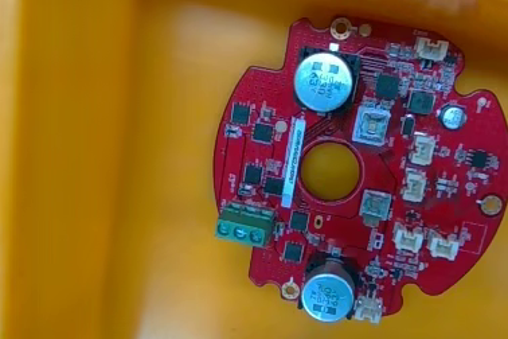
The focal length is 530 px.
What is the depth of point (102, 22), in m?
0.14
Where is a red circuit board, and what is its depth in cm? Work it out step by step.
Location: (465, 186)
Opposite edges: (216, 139), (507, 198)
Size in the image = sqrt((507 - 216)**2 + (198 - 139)**2) = 297 px
Real size ~ 9.1 cm
Depth = focal length * real size / size in the image = 530 * 9.1 / 297 = 16.2 cm
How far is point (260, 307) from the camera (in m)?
0.19
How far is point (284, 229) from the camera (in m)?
0.17
